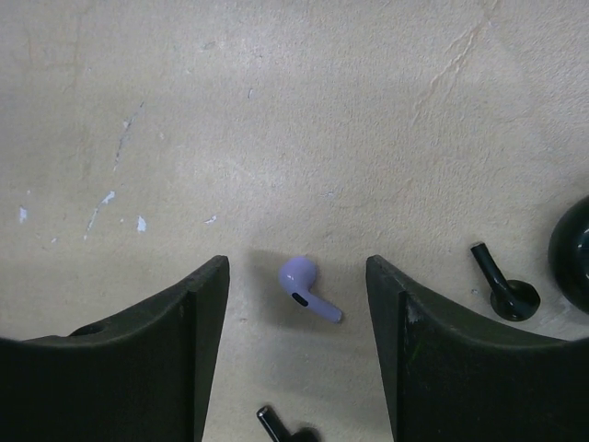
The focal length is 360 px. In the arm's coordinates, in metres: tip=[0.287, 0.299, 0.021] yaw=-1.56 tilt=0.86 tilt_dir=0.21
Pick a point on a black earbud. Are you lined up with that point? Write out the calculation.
Black earbud: pixel (272, 424)
Spot straight below the gripper: (301, 261)
Gap right in the image ~ -0.015 m
Gap up in the image ~ -0.077 m
Image right, in the arm's axes = (cos(yaw), sin(yaw)) = (cos(-1.56), sin(-1.56)) = (0.011, -1.000)
Image up, in the arm's axes = (-sin(yaw), cos(yaw)) = (1.000, 0.011)
Move = gap right * image right + gap up * image up = -0.015 * (0.011, -1.000) + (-0.077) * (1.000, 0.011) = (-0.077, 0.014) m
Target = tip + move = (0.287, 0.299) + (-0.077, 0.014) = (0.210, 0.313) m
Distance to move = sqrt((-0.077)**2 + 0.014**2) = 0.078 m
Lined up (within 0.02 m)? 0.078 >= 0.02, so no
